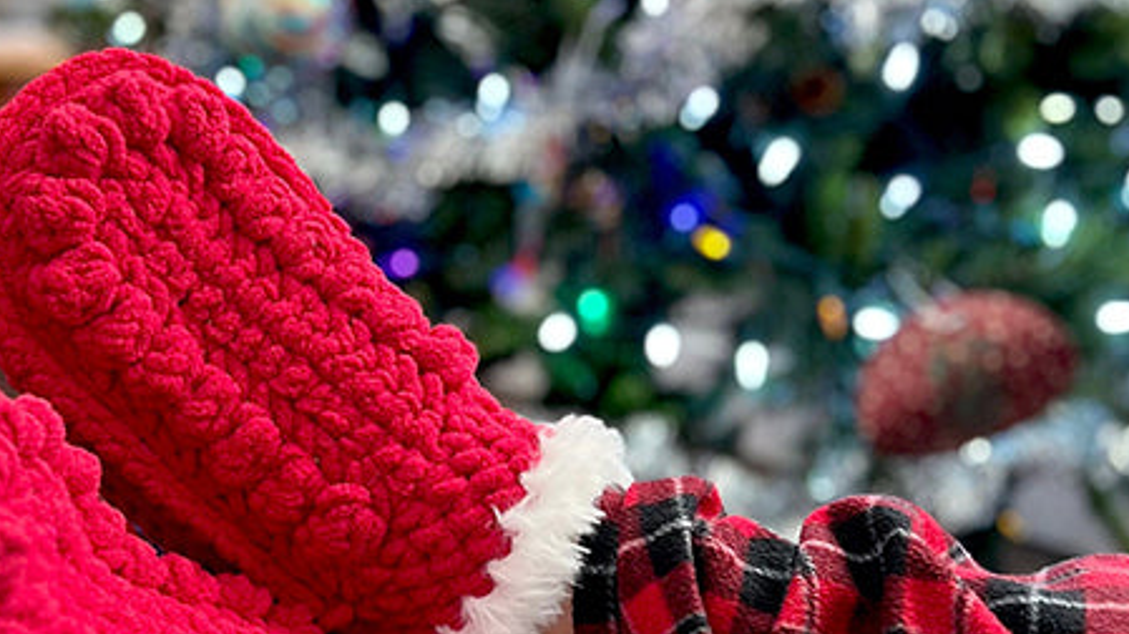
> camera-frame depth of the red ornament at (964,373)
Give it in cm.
121.7 centimeters
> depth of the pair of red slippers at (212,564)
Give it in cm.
62.2 centimeters
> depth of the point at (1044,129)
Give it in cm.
134.1 centimeters
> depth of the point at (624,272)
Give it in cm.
132.2 centimeters
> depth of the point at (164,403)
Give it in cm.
59.9 centimeters
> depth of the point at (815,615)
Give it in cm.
59.0 centimeters
